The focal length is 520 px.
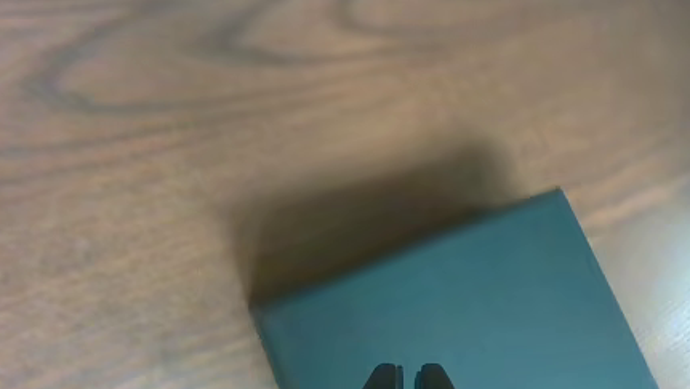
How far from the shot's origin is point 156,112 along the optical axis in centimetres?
35.6

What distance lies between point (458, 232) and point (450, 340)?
0.062 meters

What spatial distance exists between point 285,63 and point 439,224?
16.4 centimetres

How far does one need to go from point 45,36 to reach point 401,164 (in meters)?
0.245

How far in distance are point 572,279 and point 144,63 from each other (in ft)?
1.020

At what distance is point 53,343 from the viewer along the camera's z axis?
1.047ft

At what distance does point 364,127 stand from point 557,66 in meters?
0.195

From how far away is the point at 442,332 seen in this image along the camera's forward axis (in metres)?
0.286

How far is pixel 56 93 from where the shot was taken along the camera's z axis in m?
0.343

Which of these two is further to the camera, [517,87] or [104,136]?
[517,87]

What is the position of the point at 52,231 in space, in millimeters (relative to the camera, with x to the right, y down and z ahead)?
(-173, 22, 329)

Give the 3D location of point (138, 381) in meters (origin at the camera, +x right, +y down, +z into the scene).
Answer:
(-0.123, 0.113, 0.326)

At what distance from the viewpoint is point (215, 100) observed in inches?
14.44

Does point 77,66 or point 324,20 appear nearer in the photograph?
point 77,66

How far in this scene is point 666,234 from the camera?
449 mm

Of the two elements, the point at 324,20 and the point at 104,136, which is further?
the point at 324,20

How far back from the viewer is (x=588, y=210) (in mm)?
431

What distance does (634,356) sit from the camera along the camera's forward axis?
316 mm

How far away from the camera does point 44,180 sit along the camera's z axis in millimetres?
333

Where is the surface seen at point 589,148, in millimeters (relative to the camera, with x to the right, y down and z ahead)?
(219, -41, 442)

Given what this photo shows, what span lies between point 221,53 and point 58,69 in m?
0.099

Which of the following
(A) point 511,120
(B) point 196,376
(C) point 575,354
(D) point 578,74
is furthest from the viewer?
(D) point 578,74

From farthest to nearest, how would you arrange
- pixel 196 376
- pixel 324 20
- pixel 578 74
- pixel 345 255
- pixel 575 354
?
pixel 578 74
pixel 324 20
pixel 345 255
pixel 196 376
pixel 575 354
